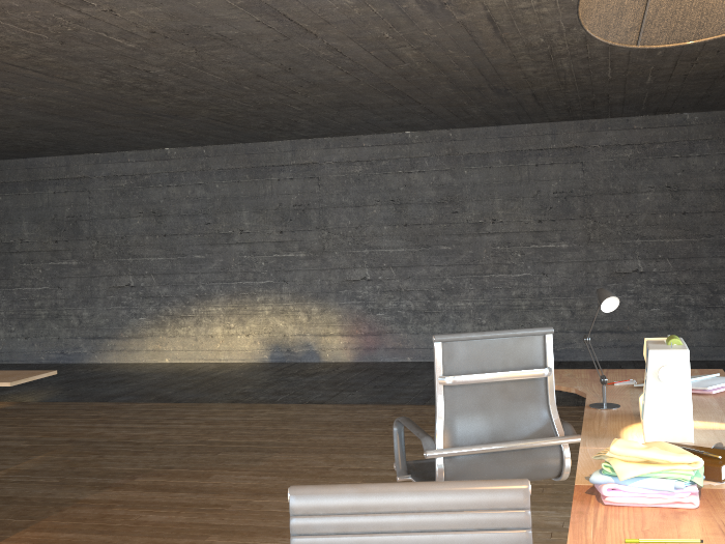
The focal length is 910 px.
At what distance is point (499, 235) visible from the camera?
1008 centimetres

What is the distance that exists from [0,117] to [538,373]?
20.7 ft

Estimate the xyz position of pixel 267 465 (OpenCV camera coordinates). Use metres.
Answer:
(-0.57, 1.16, 5.60)

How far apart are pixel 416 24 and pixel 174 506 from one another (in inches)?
113

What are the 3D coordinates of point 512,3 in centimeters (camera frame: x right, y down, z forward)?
(77, -137, 459)

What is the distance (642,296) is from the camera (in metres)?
9.72

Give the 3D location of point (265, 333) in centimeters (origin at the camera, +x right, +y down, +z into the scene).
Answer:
(-114, 71, 1086)

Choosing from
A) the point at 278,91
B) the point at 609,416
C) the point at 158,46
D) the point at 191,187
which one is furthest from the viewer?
the point at 191,187

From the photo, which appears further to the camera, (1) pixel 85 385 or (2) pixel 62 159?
(2) pixel 62 159

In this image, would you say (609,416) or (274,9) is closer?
(609,416)

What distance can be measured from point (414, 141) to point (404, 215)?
842 millimetres

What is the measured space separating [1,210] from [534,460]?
10.1 meters

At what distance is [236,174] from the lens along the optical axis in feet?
35.6

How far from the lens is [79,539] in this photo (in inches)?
172

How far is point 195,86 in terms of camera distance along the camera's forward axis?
6722 millimetres

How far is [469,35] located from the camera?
5.32m

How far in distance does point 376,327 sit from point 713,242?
12.3 ft

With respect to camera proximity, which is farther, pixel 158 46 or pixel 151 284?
pixel 151 284

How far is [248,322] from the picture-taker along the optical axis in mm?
10908

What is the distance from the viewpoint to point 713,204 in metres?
9.49

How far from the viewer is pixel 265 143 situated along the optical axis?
35.3ft

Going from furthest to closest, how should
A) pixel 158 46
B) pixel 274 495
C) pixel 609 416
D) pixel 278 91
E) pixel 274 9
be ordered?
pixel 278 91, pixel 158 46, pixel 274 495, pixel 274 9, pixel 609 416

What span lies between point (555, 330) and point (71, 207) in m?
6.09
